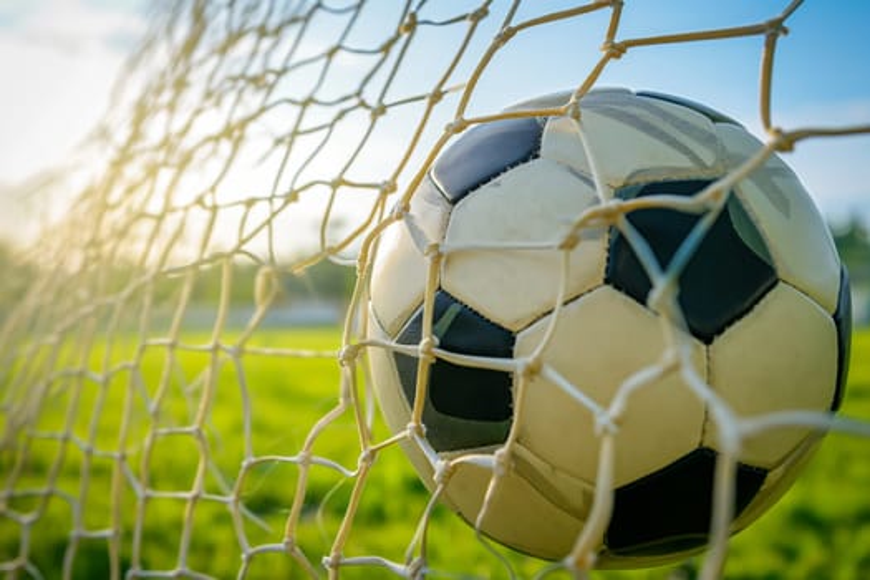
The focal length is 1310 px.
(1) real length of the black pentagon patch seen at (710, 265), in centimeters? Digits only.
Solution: 7.7
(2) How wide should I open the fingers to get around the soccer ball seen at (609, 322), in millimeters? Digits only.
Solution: 214
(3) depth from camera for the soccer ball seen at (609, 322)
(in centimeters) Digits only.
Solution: 55.9
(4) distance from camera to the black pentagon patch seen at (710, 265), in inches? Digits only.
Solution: 22.2
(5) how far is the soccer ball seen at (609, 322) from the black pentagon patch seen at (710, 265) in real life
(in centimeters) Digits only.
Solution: 5.0
